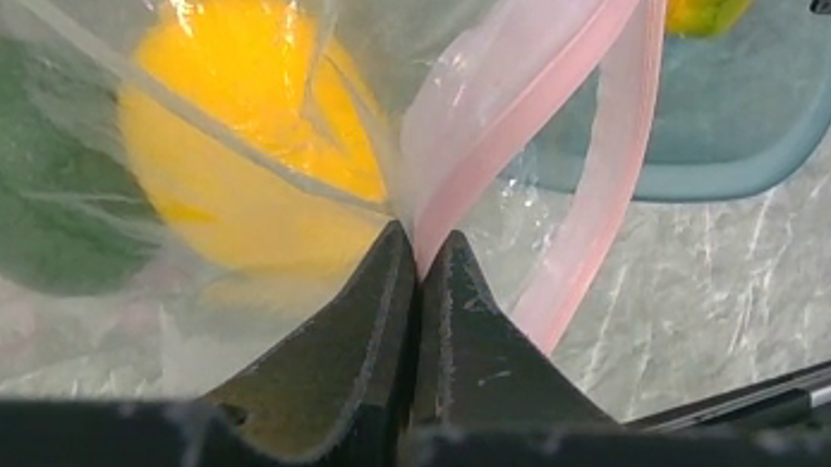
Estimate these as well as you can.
Q1. Say the depth of the yellow lemon at (240, 56). No need to be exact.
A1. 26 centimetres

Q2. Looking at the image, how far left or right of the fingertips is the yellow lemon at (240, 56)? No need to be exact.
A2. left: 6 centimetres

